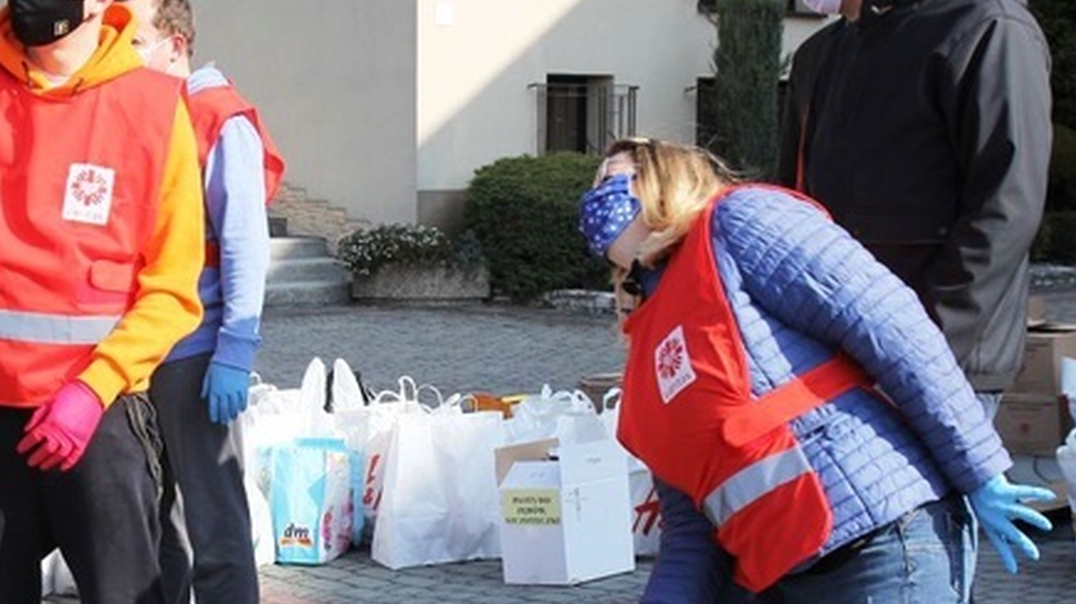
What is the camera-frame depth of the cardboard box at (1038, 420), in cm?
895.3
